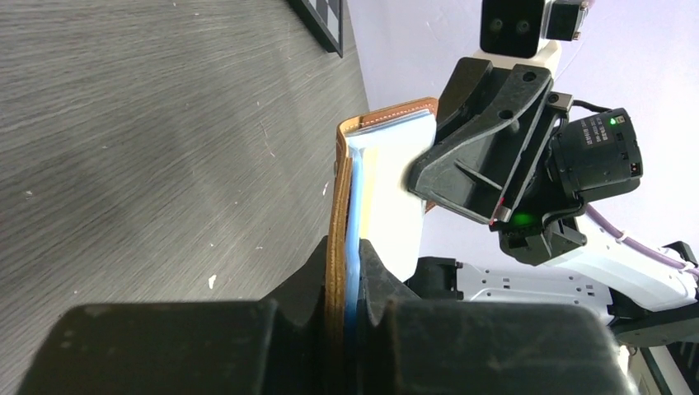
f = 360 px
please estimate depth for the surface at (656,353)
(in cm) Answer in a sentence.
In camera coordinates, the surface at (656,353) has a depth of 55.8 cm.
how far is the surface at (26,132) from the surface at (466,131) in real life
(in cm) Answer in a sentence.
Taking depth into account, the surface at (466,131) and the surface at (26,132) are 21.5 cm apart.
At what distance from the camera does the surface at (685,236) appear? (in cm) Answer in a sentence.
The surface at (685,236) appears at a camera distance of 69.4 cm.
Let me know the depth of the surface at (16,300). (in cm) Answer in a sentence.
The depth of the surface at (16,300) is 15.6 cm.
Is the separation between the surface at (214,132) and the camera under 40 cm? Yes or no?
Yes
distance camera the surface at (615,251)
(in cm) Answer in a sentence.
The surface at (615,251) is at a depth of 35.8 cm.
